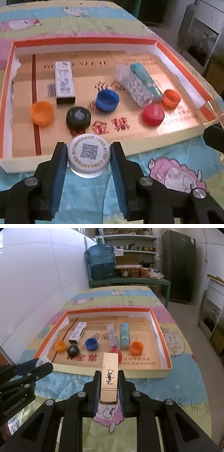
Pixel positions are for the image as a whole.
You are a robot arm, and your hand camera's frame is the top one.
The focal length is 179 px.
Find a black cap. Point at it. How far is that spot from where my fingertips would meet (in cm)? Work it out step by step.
Where the fingertips would meet: pixel (89, 147), depth ~ 13.1 cm
Black cap: pixel (79, 117), depth ~ 20.5 cm
Ahead = object depth - fingertip depth = 20.5 - 13.1 = 7.4 cm
Right of the fingertips ~ -1.1 cm
Down from the fingertips ~ -1.6 cm
Total distance = sqrt(ahead**2 + right**2 + down**2) = sqrt(7.4**2 + (-1.1)**2 + (-1.6)**2) = 7.7 cm
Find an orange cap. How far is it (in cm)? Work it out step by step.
Position in the image: (42, 112)
Opposite edges: (29, 114), (54, 114)
Span in the image = 54 - 29 = 25 px
Physical span ~ 3.0 cm
Depth = focal length * physical span / span in the image = 179 * 3.0 / 25 = 21.5 cm
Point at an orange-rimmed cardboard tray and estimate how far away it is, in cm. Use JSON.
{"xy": [4, 98], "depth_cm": 19.5}
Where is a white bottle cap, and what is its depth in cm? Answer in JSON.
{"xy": [88, 156], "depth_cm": 11.3}
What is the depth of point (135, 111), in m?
0.24
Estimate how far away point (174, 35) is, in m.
1.96
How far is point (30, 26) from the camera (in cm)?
42.0
